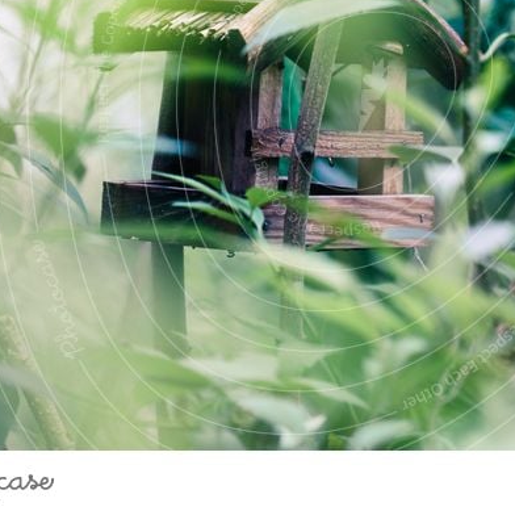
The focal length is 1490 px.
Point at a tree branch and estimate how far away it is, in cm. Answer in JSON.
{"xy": [470, 4], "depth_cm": 104.3}
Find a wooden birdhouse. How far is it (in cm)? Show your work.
Pixel: (252, 108)
Edges: (97, 50), (421, 134)
Span in the image = √((421 - 97)² + (134 - 50)²) = 335 px
Actual span ≈ 27.6 cm
Distance = focal length · actual span / span in the image = 1490 · 27.6 / 335 = 122.8 cm
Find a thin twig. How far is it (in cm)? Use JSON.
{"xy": [323, 67], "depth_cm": 117.6}
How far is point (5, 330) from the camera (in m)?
1.374
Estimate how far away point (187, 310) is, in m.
1.409
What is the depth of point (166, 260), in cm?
137.4
